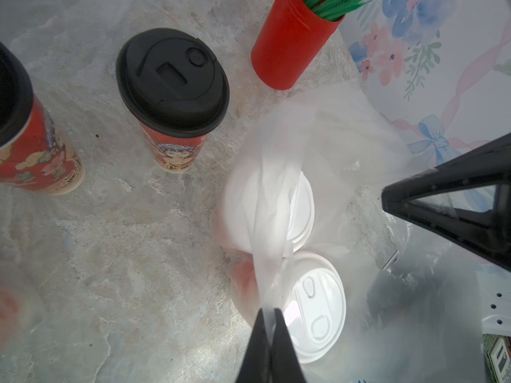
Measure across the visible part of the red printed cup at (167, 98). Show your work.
Actual size ~ 8.1 cm
Edge pixels: (135, 116), (223, 70)
Apparent size = sqrt((223 - 135)**2 + (116 - 70)**2) = 99 px
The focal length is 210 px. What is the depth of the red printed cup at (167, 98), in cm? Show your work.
Depth = focal length * actual size / apparent size = 210 * 8.1 / 99 = 17.2 cm
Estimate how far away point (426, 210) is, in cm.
14.4
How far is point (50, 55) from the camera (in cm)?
28.5
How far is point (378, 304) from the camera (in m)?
0.445
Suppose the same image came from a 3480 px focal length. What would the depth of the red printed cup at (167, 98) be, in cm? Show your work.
Depth = focal length * actual size / apparent size = 3480 * 8.1 / 99 = 284.7 cm
